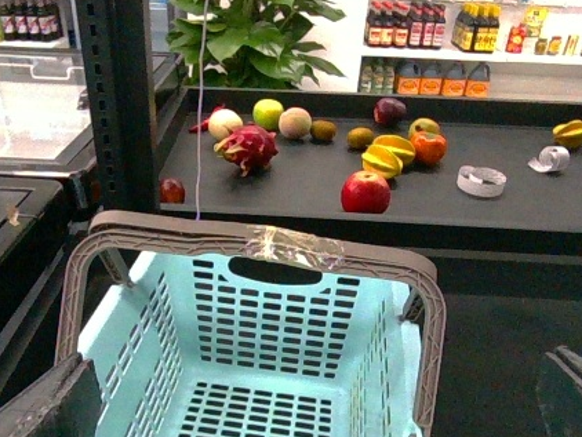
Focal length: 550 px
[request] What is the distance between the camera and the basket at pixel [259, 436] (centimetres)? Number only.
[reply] 61.9
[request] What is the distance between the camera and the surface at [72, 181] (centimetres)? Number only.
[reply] 87.4
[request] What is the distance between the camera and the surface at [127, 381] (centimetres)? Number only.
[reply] 52.1
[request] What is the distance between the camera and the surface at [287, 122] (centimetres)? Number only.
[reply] 141.4
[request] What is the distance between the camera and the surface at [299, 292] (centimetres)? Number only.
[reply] 64.4
